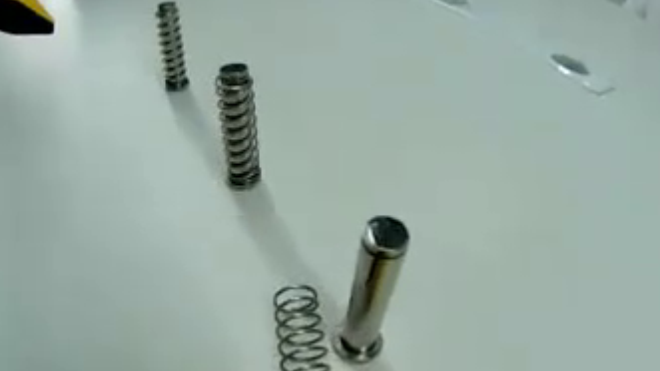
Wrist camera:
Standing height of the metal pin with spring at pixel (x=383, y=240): 5.7 centimetres
